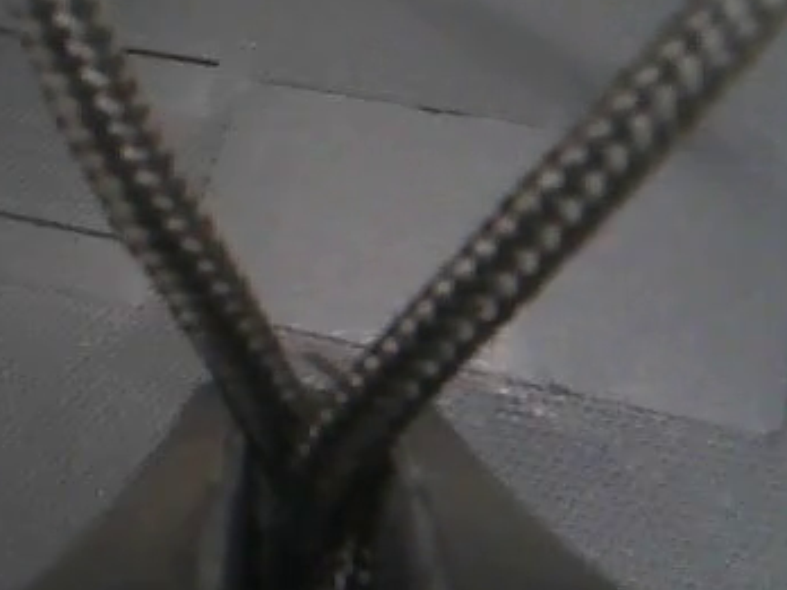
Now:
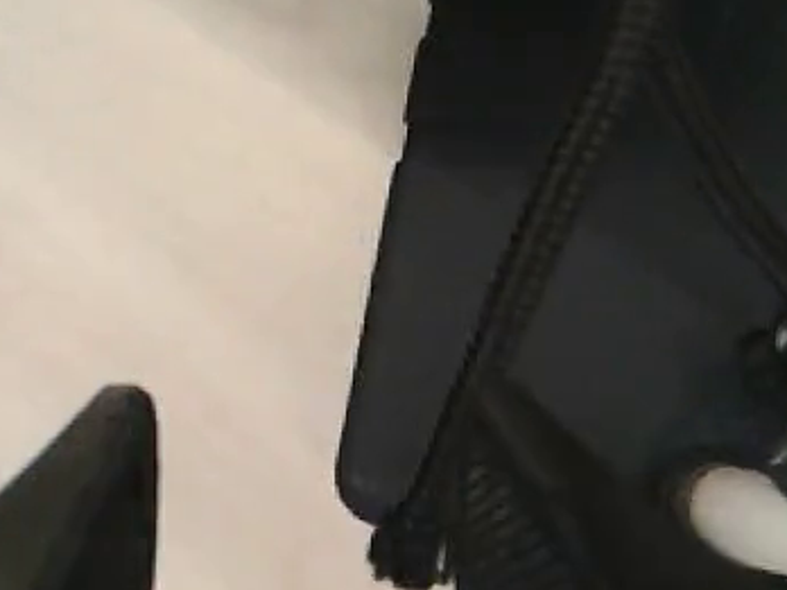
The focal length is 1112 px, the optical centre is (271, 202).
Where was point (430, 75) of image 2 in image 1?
out of view
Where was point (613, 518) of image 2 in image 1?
on the gripper
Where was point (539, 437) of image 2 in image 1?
on the gripper
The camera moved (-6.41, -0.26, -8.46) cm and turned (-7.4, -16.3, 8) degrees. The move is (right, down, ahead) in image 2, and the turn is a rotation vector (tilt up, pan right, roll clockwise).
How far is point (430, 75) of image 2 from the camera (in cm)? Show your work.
Match in image 1: out of view, so can't triangulate
Estimated depth ≈ 30.5 cm
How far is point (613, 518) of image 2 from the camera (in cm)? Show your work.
Match in image 1: it moves with the camera, so can't triangulate
Estimated depth ≈ 8.7 cm
